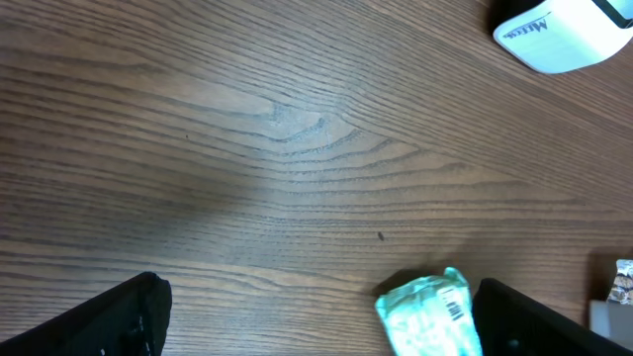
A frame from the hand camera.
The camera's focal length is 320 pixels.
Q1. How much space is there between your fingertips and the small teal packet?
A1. 20.2 centimetres

